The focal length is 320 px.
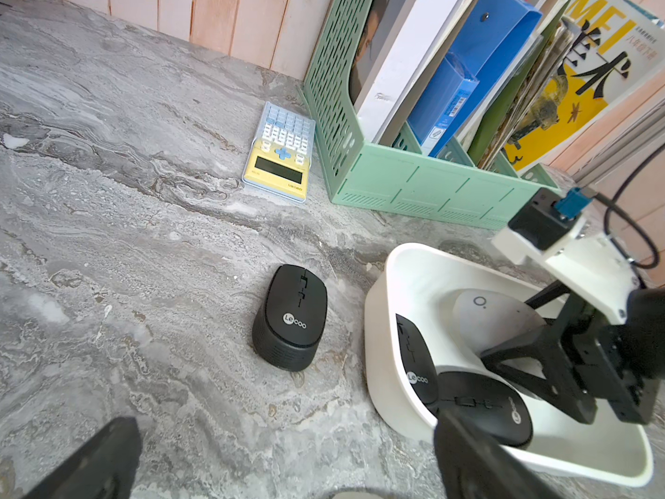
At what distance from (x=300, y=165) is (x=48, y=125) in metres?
0.273

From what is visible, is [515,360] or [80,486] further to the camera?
[515,360]

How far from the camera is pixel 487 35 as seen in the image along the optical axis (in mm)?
334

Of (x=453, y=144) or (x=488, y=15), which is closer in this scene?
(x=488, y=15)

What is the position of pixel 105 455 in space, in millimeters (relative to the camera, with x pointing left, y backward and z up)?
(57, -72, -48)

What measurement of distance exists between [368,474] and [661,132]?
0.802m

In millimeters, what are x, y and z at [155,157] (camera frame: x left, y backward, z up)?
(196, -322, 95)

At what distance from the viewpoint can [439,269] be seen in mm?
337

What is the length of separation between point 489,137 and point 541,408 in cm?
29.8

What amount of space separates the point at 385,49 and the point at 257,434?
0.349 metres

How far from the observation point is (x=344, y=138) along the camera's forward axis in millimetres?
384

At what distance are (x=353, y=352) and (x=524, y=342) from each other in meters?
0.133

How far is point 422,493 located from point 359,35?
433 mm

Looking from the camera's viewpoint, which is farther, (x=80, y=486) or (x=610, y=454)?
(x=610, y=454)

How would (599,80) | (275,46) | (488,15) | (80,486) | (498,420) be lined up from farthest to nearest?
(275,46), (599,80), (488,15), (498,420), (80,486)

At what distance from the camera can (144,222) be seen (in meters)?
0.275

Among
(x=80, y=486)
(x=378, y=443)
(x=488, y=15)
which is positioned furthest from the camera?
(x=488, y=15)

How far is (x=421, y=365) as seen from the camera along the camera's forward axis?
0.281 meters

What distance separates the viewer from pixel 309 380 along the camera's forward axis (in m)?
0.264

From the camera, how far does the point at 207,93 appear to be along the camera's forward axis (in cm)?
42.2

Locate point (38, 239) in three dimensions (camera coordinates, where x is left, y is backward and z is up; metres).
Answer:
(0.240, -0.225, 0.008)

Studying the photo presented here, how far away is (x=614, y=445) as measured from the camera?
30.9cm

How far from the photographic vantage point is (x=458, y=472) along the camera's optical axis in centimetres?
9.0
